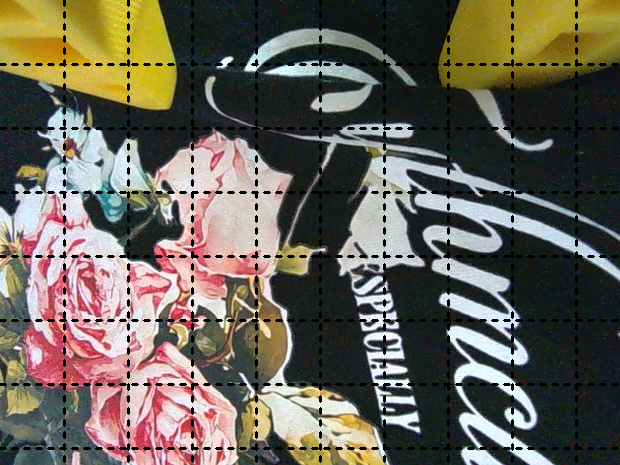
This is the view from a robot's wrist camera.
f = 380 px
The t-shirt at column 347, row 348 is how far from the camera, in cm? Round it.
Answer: 11 cm
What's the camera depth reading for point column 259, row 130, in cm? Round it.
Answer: 11 cm
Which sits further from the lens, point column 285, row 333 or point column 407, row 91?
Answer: Point column 285, row 333
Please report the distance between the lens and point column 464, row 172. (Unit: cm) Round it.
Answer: 9 cm
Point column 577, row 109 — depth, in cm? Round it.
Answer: 7 cm
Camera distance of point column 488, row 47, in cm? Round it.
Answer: 7 cm
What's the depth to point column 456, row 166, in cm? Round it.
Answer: 9 cm
